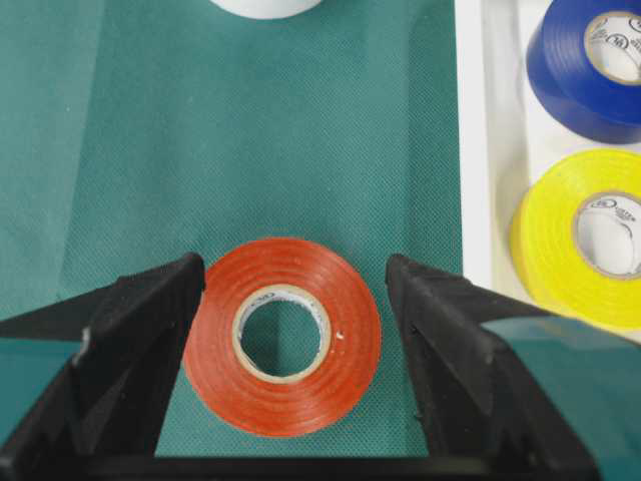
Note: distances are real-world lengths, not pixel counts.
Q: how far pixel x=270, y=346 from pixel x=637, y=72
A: Estimated: 8.2 inches.
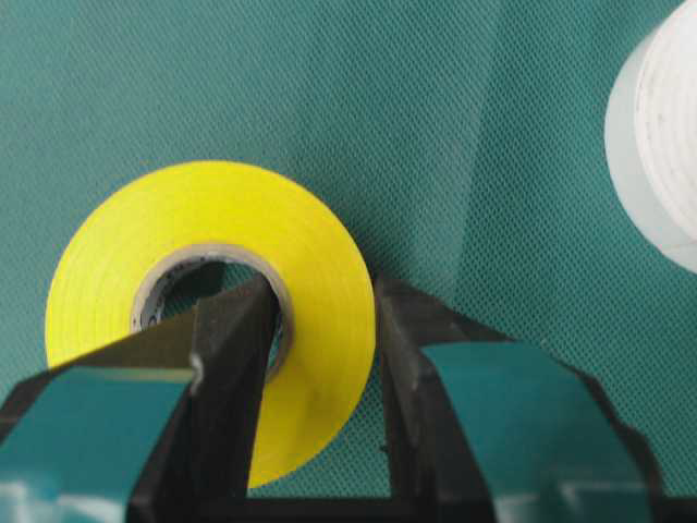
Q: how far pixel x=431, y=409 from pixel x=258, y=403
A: Estimated: 2.2 inches.
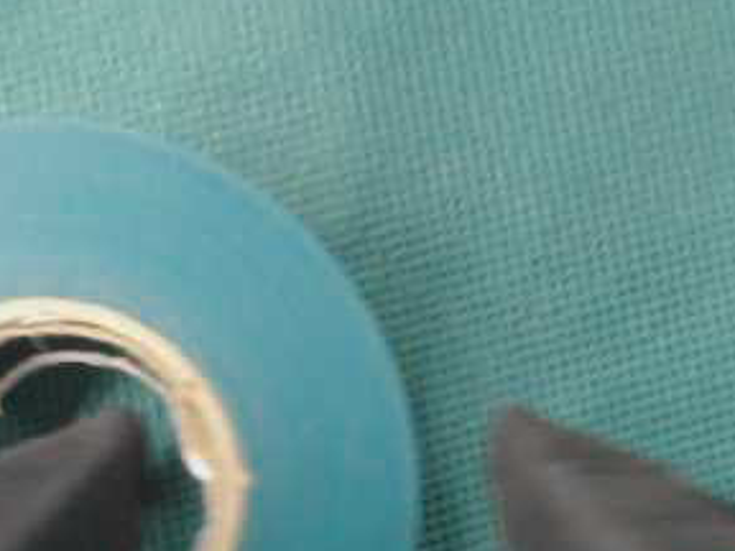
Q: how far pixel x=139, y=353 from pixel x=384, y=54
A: Estimated: 1.8 inches.
